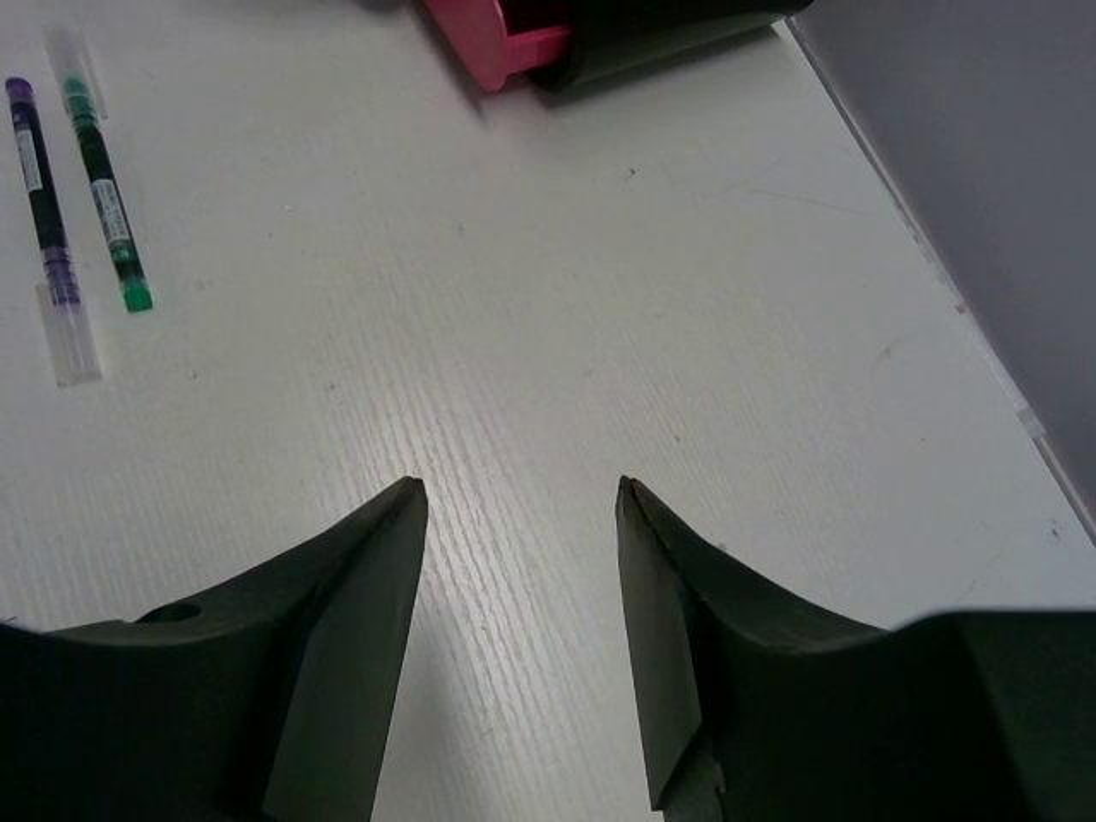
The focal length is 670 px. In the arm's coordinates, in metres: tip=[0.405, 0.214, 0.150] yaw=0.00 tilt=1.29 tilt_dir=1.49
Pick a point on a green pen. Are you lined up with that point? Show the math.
Green pen: pixel (65, 50)
Going straight down, the gripper lands at: (439, 582)
Error right in the image ≈ -0.186 m
Error up in the image ≈ 0.225 m
Image right, in the arm's axes = (cos(yaw), sin(yaw)) = (cos(0.00), sin(0.00)) = (1.000, 0.000)
Image up, in the arm's axes = (-sin(yaw), cos(yaw)) = (0.000, 1.000)
Move = error right * image right + error up * image up = -0.186 * (1.000, 0.000) + 0.225 * (0.000, 1.000) = (-0.186, 0.225) m
Goal = tip + move = (0.405, 0.214) + (-0.186, 0.225) = (0.219, 0.439) m
Distance to move = sqrt((-0.186)^2 + 0.225^2) = 0.292 m
Lined up (within 0.02 m)? 0.292 >= 0.02, so no
